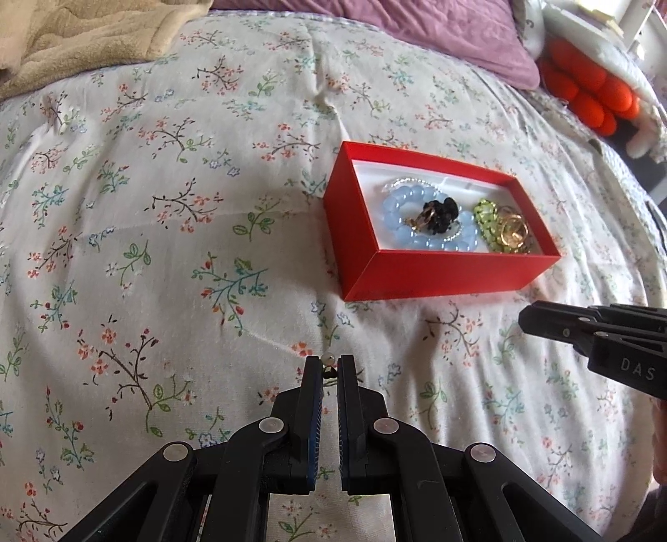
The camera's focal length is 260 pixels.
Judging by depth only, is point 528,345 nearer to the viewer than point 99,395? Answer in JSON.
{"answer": false}
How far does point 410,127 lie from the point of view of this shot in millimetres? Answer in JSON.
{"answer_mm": 315}
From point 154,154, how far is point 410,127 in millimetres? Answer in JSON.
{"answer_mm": 274}
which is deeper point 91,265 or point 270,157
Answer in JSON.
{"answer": "point 270,157"}
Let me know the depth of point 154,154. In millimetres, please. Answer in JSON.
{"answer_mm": 211}
